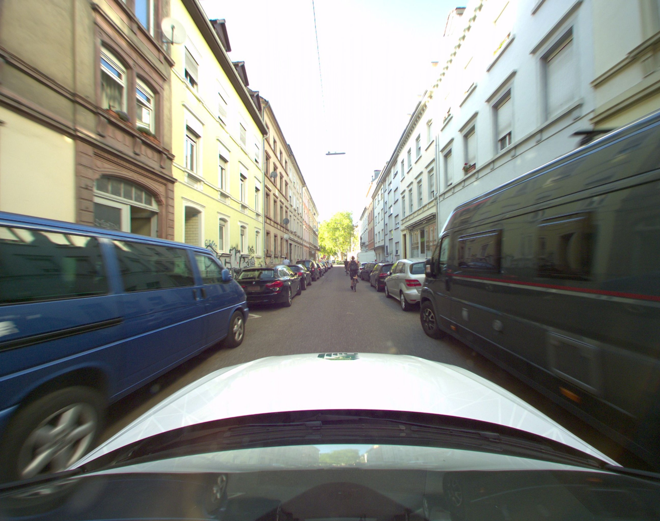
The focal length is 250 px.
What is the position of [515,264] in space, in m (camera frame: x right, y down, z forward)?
(1.77, 0.05, 2.42)

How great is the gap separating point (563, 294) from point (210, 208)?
12781mm

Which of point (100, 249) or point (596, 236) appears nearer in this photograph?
point (596, 236)

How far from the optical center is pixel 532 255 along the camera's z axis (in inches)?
88.1

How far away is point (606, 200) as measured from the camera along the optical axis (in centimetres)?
160

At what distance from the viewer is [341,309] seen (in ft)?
24.8

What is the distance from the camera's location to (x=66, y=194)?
5548mm

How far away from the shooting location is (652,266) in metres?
1.36

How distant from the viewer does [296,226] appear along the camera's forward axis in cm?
3548

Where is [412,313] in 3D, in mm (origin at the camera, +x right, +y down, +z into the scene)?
(2223, 1548, 7062)

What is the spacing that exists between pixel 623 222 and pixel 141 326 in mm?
3902

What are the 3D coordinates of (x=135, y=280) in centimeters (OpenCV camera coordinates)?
(-197, 21, 244)

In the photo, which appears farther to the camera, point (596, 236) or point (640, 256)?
point (596, 236)

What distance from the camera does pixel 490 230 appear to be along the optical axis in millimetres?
2833

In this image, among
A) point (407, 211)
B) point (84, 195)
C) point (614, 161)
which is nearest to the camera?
point (614, 161)

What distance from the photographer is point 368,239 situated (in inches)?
1957

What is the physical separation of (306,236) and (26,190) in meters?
42.3

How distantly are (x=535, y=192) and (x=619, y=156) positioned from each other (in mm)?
634

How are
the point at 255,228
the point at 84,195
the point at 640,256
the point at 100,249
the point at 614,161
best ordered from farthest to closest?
the point at 255,228
the point at 84,195
the point at 100,249
the point at 614,161
the point at 640,256

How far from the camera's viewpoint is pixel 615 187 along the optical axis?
1.57 m

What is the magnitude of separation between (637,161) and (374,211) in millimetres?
39117

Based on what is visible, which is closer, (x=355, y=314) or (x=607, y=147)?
(x=607, y=147)

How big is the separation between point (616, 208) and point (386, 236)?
1143 inches
